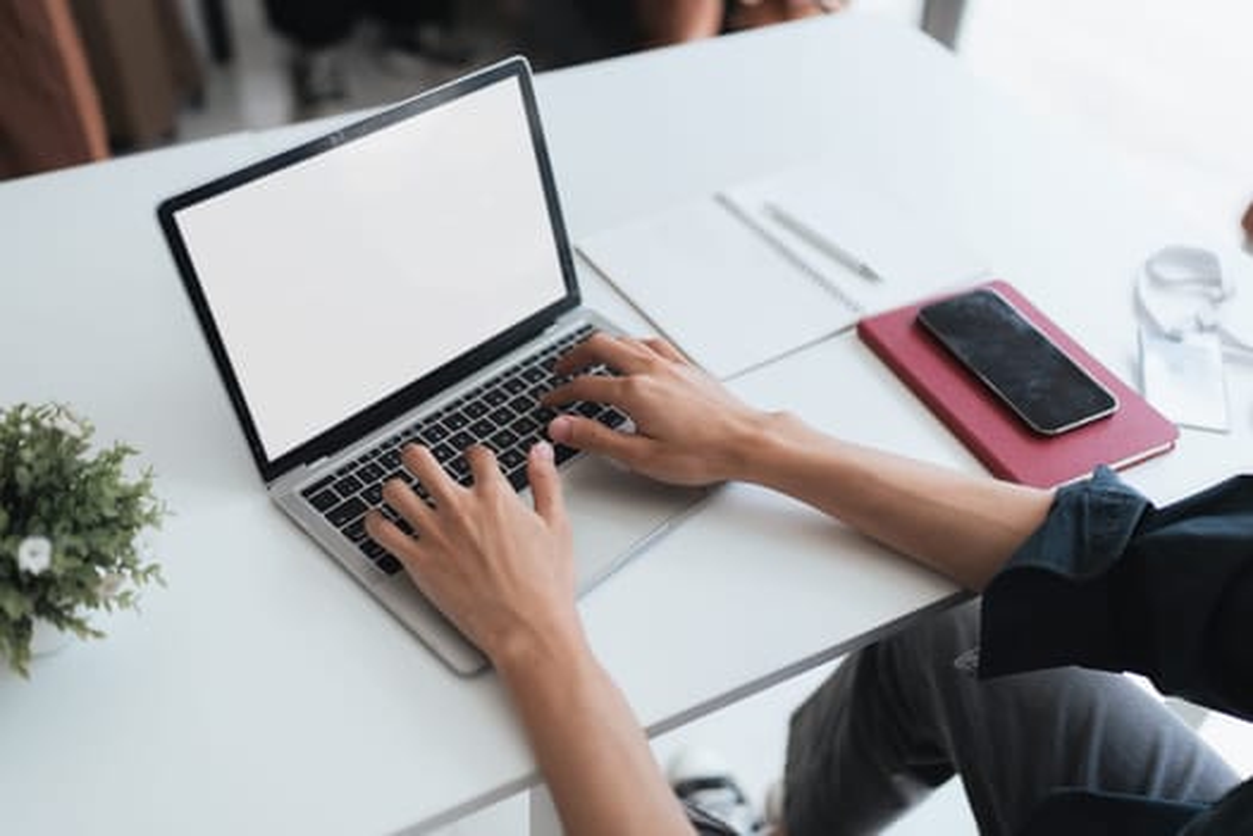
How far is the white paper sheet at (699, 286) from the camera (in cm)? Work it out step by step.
Opposite edges: (578, 246), (856, 318)
Physical span parallel to the image plane ≈ 26.2 cm
Span in the image = sqrt((856 - 578)^2 + (318 - 246)^2) = 287 px
Focal length ≈ 1110 px
Distance = focal length * physical span / span in the image = 1110 * 26.2 / 287 = 101.3 cm
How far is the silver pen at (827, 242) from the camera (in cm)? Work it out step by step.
Opposite edges: (765, 205), (880, 281)
Physical span parallel to the image plane ≈ 13.3 cm
Span in the image = sqrt((880 - 765)^2 + (281 - 205)^2) = 138 px
Distance = focal length * physical span / span in the image = 1110 * 13.3 / 138 = 107.0 cm
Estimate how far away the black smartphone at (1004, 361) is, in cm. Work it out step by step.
Opposite edges: (942, 297), (1086, 426)
Physical span parallel to the image plane ≈ 16.0 cm
Span in the image = sqrt((1086 - 942)^2 + (426 - 297)^2) = 193 px
Distance = focal length * physical span / span in the image = 1110 * 16.0 / 193 = 92.0 cm
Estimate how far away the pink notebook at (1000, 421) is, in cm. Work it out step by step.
Opposite edges: (859, 322), (1175, 443)
Physical span parallel to the image plane ≈ 27.0 cm
Span in the image = sqrt((1175 - 859)^2 + (443 - 322)^2) = 338 px
Distance = focal length * physical span / span in the image = 1110 * 27.0 / 338 = 88.7 cm
